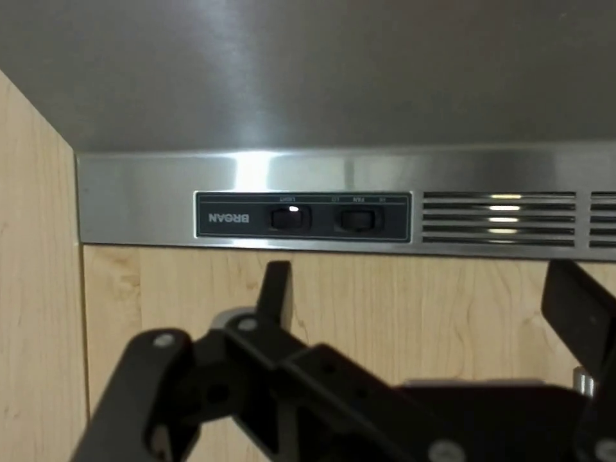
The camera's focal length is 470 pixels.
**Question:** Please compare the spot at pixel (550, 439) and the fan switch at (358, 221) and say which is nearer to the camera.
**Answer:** The spot at pixel (550, 439), by the look of it.

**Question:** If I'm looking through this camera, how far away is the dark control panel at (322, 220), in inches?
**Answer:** About 11.7 in from the camera.

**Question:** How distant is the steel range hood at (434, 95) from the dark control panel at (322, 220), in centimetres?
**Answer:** They're about 10.8 cm apart.

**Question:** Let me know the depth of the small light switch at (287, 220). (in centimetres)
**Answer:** 30.4 cm.

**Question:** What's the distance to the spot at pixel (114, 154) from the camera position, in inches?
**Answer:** Somewhere near 13.5 in.

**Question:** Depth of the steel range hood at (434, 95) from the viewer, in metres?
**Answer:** Maybe 0.220 m.

